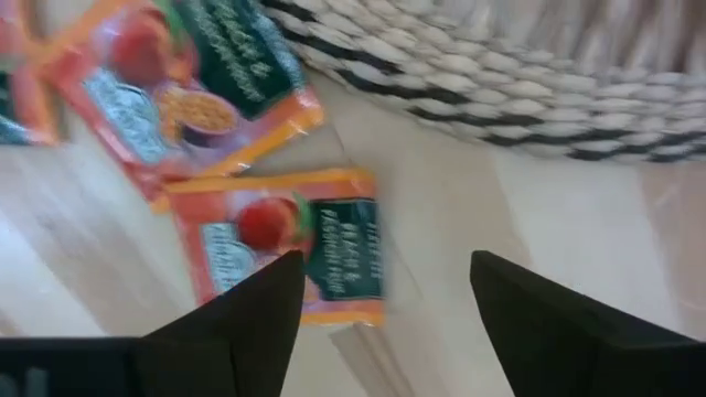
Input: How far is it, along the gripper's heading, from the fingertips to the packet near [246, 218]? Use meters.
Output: 0.025 m
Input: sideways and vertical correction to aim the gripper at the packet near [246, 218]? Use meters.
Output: left by 0.050 m and up by 0.003 m
